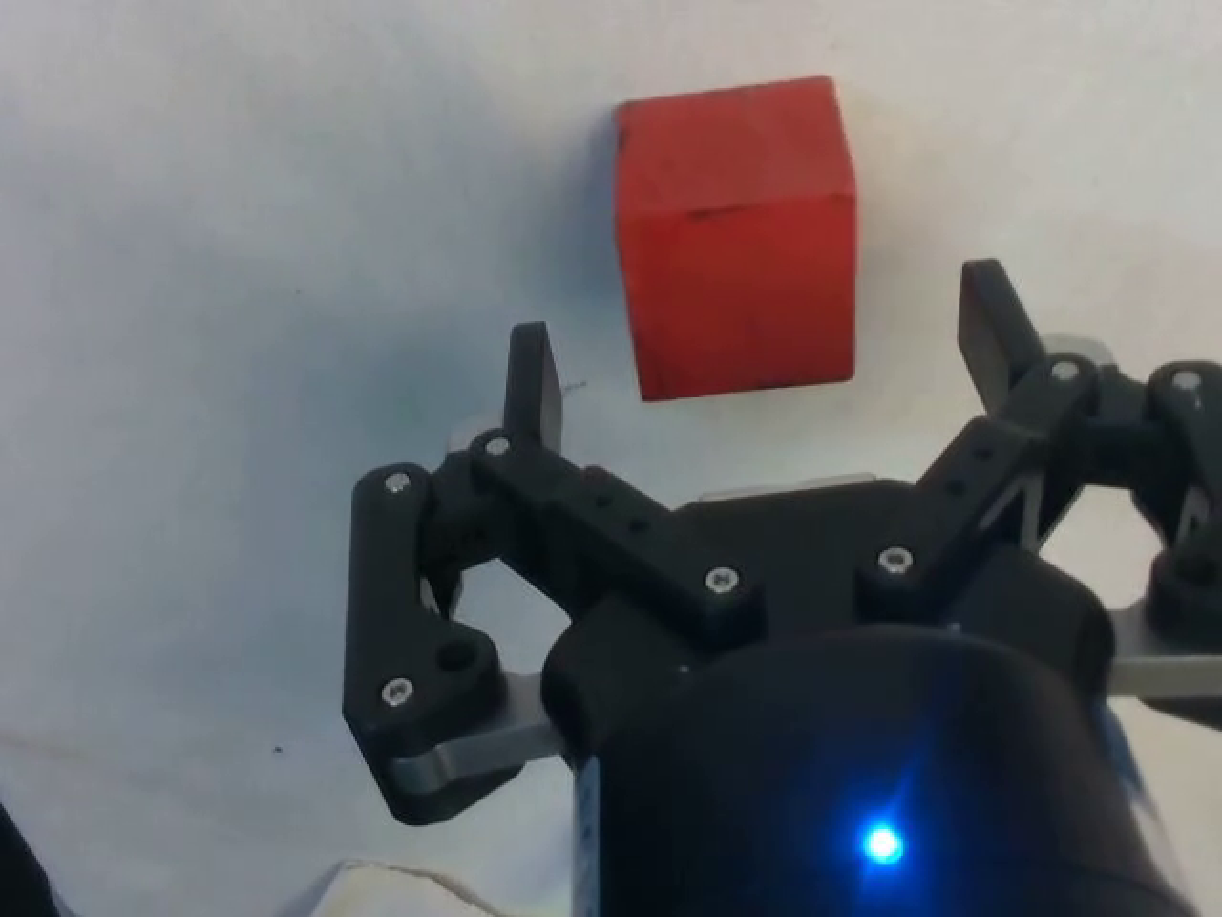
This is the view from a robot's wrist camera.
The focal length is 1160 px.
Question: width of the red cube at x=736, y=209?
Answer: The physical width of the red cube at x=736, y=209 comes out to 4.8 cm.

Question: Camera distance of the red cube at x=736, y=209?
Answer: In camera coordinates, the red cube at x=736, y=209 has a depth of 23.4 cm.

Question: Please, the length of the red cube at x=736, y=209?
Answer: The true length of the red cube at x=736, y=209, not its pixel size, is 6.8 cm.

